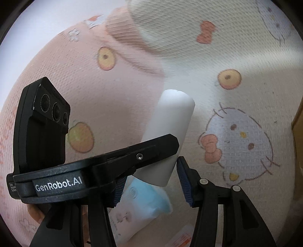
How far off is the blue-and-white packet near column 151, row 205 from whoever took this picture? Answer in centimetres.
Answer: 16.0 cm or so.
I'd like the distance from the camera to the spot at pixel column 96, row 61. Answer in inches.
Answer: The spot at pixel column 96, row 61 sits about 9.8 in away.
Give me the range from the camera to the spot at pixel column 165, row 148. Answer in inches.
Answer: Maybe 3.7 in.
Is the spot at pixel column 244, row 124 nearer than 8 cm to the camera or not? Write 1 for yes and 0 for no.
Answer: 0
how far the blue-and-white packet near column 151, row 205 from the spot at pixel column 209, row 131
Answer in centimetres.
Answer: About 15.9 cm, straight-line.
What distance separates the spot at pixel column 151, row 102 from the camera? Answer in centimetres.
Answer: About 29.4 cm from the camera.
